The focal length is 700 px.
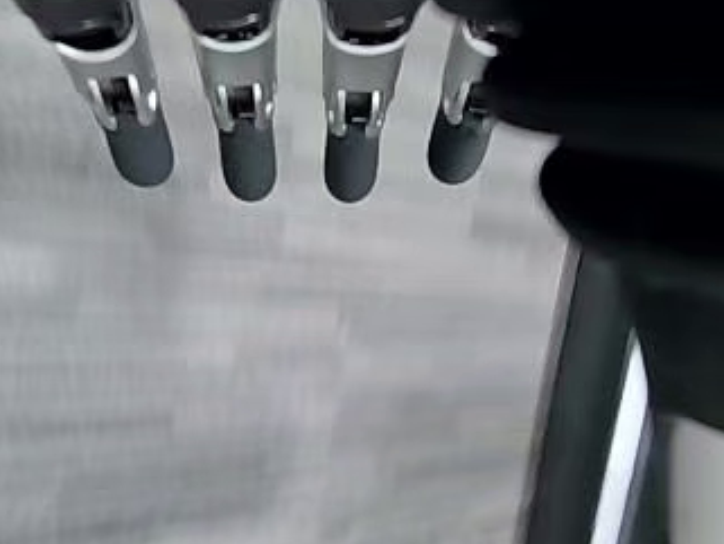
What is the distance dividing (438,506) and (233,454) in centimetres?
39.5

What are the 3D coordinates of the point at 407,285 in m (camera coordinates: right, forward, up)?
(0.057, 0.940, -0.020)

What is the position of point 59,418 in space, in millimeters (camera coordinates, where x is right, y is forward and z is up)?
(-295, 671, -143)

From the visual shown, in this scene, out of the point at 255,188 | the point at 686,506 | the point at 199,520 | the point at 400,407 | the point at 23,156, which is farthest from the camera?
the point at 400,407

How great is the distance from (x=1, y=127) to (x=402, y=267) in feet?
1.608

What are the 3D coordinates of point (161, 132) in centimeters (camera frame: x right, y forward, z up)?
(-4.3, 15.5, 2.9)

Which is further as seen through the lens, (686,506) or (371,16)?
(371,16)

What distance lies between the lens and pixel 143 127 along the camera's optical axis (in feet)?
0.493

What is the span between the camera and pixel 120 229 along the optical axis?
0.688 meters

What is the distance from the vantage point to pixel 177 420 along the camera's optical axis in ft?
2.458

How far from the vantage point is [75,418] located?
68.0 centimetres

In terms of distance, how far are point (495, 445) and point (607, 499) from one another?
186 millimetres

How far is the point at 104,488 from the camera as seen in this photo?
70.6 centimetres

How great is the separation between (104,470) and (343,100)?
0.655 m

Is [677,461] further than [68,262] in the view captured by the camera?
No

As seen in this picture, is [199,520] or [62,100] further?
[199,520]

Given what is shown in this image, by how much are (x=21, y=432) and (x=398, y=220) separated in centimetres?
49.8

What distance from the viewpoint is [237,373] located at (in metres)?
0.791

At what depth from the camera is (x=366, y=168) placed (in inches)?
6.83

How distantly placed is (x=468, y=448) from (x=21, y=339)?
2.221ft

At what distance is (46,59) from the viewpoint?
0.633 m

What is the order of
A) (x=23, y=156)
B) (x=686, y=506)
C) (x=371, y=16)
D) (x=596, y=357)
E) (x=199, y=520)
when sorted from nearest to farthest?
(x=686, y=506), (x=371, y=16), (x=23, y=156), (x=199, y=520), (x=596, y=357)

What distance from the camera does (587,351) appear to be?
1.129 metres
